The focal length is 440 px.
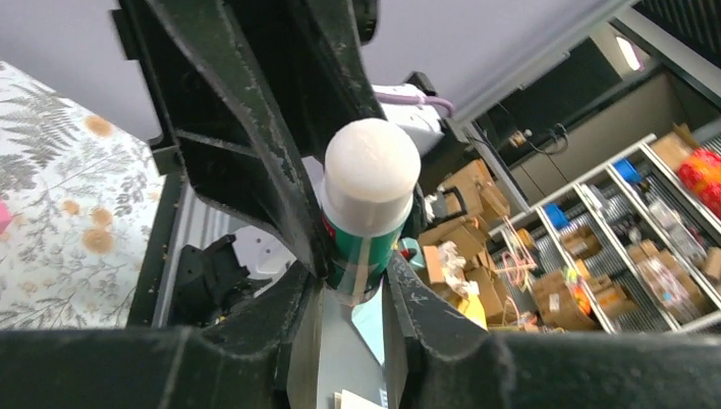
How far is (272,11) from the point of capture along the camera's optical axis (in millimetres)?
139

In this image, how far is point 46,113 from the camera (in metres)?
0.630

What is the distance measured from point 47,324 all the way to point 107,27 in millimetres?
432

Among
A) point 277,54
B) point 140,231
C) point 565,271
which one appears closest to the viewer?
point 277,54

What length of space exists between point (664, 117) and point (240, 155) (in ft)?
15.421

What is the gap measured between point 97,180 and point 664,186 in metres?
4.209

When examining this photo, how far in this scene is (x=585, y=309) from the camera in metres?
3.441

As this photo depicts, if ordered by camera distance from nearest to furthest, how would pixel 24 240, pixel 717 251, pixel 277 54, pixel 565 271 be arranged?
1. pixel 277 54
2. pixel 24 240
3. pixel 717 251
4. pixel 565 271

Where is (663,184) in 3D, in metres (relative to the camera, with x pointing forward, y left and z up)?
(3.662, -2.550, 0.172)

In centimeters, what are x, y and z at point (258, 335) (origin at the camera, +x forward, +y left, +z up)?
(7.5, 1.8, -2.2)

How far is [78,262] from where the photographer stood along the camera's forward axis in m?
0.542

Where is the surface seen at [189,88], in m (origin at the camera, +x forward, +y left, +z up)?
(0.143, 0.056, 0.038)

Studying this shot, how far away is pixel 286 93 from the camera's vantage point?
14.5 centimetres

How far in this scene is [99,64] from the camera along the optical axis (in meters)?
0.681

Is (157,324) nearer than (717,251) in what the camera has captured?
Yes

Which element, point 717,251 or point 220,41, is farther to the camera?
point 717,251

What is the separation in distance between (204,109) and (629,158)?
4553mm

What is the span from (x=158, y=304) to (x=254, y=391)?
61.6 cm

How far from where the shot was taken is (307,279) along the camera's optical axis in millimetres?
112

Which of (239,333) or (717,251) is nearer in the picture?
(239,333)

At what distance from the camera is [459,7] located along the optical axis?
727mm

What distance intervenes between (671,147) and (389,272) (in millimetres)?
4471

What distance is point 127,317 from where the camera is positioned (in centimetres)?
55.4
